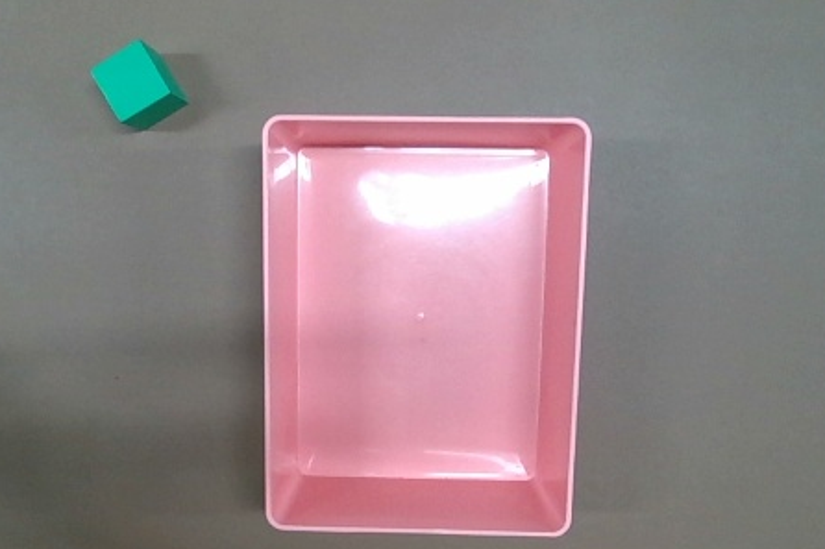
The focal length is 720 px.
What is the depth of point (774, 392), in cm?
63.6
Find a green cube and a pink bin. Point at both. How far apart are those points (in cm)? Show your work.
Green cube: pixel (137, 84), depth ≈ 56.6 cm
Pink bin: pixel (426, 122), depth ≈ 53.0 cm
Offset in the image plane ≈ 23.1 cm
Depth offset = 56.6 - 53.0 = 3.6 cm
Distance = √(offset in the image plane² + depth offset²) = √(23.1² + 3.6²) = 23.4 cm
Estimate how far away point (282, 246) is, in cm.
58.9
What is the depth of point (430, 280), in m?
0.63
